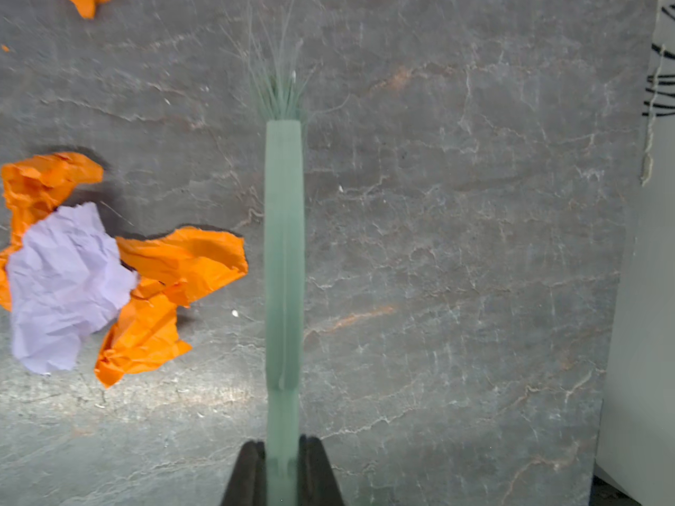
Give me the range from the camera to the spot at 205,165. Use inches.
approx. 9.2 in
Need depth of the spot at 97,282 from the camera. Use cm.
approx. 20.3 cm
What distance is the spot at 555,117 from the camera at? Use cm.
approx. 34.4 cm
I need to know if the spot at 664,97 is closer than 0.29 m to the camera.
no
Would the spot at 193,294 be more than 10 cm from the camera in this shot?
yes
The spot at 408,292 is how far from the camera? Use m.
approx. 0.299 m
